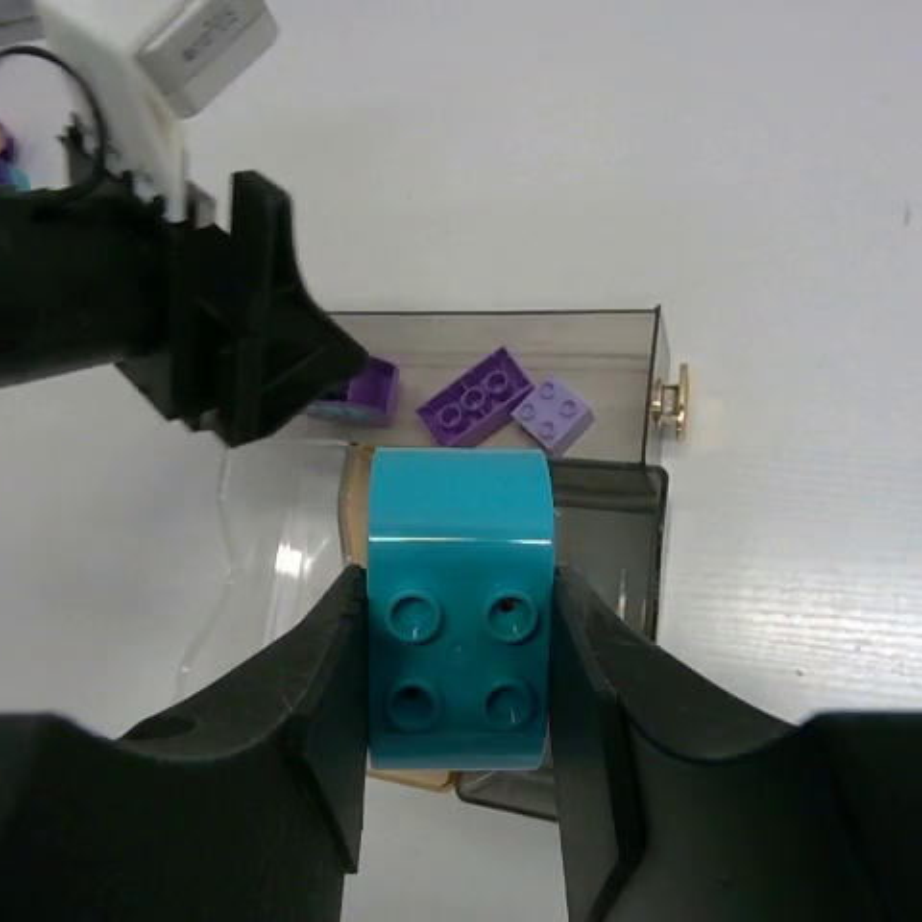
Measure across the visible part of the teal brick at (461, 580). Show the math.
Physical size ≈ 5.7 cm
Edge pixels: (461, 450), (461, 769)
Size in pixels = 769 − 450 = 319 px
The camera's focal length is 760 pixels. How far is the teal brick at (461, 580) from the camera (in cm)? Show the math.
Depth = focal length × physical size / size in pixels = 760 × 5.7 / 319 = 13.6 cm
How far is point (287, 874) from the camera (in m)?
0.07
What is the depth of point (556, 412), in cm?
40.8
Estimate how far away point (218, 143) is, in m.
0.57
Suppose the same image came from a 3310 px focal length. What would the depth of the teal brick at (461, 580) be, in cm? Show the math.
Depth = focal length × physical size / size in pixels = 3310 × 5.7 / 319 = 59.1 cm
